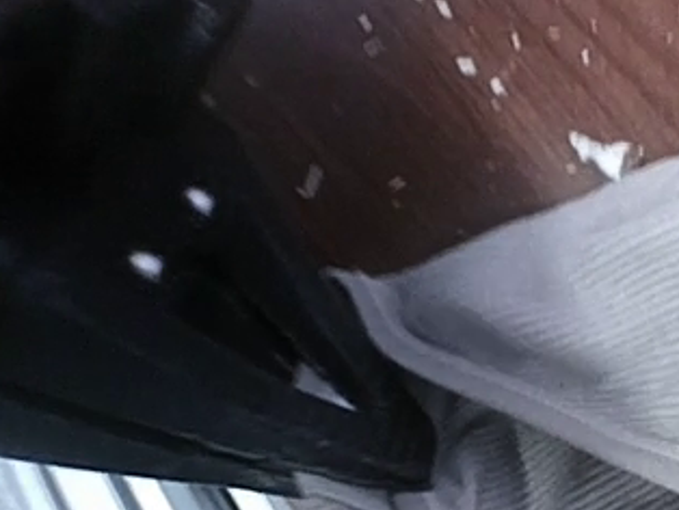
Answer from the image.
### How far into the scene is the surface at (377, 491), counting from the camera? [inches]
5.1 inches.

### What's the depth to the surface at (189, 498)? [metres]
0.192 metres.

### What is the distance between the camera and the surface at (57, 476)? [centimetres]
20.9 centimetres.

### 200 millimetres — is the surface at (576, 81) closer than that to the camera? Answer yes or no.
Yes.

